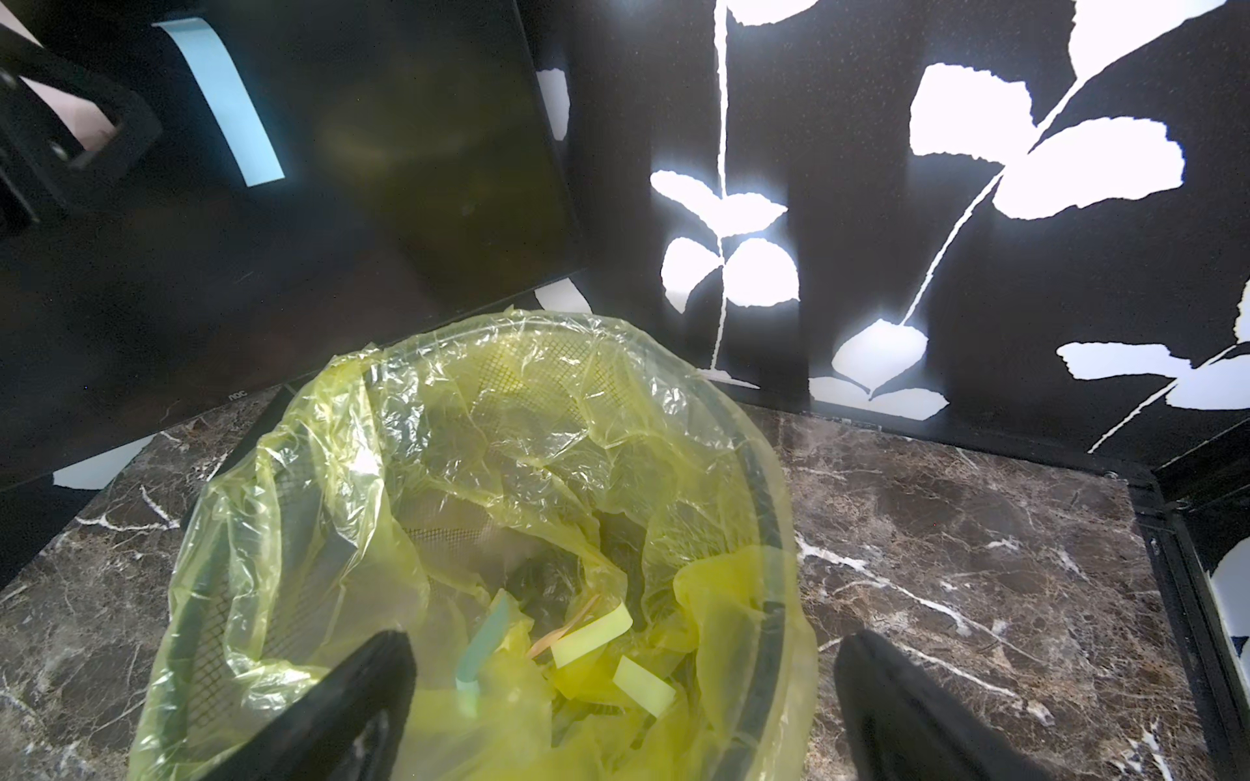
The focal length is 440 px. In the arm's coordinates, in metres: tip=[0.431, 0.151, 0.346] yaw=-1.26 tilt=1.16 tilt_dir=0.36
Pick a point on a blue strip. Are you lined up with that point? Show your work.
Blue strip: pixel (215, 71)
Going straight down, the gripper lands at: (669, 751)
Offset right in the picture ~ -0.200 m
Offset up in the picture ~ 0.238 m
Picture right, in the arm's axes = (cos(yaw), sin(yaw)) = (cos(-1.26), sin(-1.26)) = (0.306, -0.952)
Picture up, in the arm's axes = (-sin(yaw), cos(yaw)) = (0.952, 0.306)
Move = offset right * picture right + offset up * picture up = -0.200 * (0.306, -0.952) + 0.238 * (0.952, 0.306) = (0.165, 0.263) m
New position = tip + move = (0.431, 0.151) + (0.165, 0.263) = (0.596, 0.414) m
Length of the move = sqrt(0.165**2 + 0.263**2) = 0.310 m
Lined up (within 0.02 m)? 0.310 >= 0.02, so no
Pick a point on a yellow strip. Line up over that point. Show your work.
Yellow strip: pixel (614, 625)
Going straight down, the gripper lands at: (669, 751)
Offset right in the picture ~ -0.037 m
Offset up in the picture ~ 0.074 m
Picture right, in the arm's axes = (cos(yaw), sin(yaw)) = (cos(-1.26), sin(-1.26)) = (0.306, -0.952)
Picture up, in the arm's axes = (-sin(yaw), cos(yaw)) = (0.952, 0.306)
Move = offset right * picture right + offset up * picture up = -0.037 * (0.306, -0.952) + 0.074 * (0.952, 0.306) = (0.059, 0.058) m
New position = tip + move = (0.431, 0.151) + (0.059, 0.058) = (0.490, 0.209) m
Length of the move = sqrt(0.059**2 + 0.058**2) = 0.083 m
Already lined up (within 0.02 m)? 0.083 >= 0.02, so no
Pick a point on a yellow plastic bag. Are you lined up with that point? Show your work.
Yellow plastic bag: pixel (514, 453)
Going straight down, the gripper lands at: (669, 751)
Offset right in the picture ~ -0.092 m
Offset up in the picture ~ 0.147 m
Picture right, in the arm's axes = (cos(yaw), sin(yaw)) = (cos(-1.26), sin(-1.26)) = (0.306, -0.952)
Picture up, in the arm's axes = (-sin(yaw), cos(yaw)) = (0.952, 0.306)
Move = offset right * picture right + offset up * picture up = -0.092 * (0.306, -0.952) + 0.147 * (0.952, 0.306) = (0.112, 0.133) m
New position = tip + move = (0.431, 0.151) + (0.112, 0.133) = (0.543, 0.284) m
Length of the move = sqrt(0.112**2 + 0.133**2) = 0.174 m
Lined up (within 0.02 m)? 0.174 >= 0.02, so no
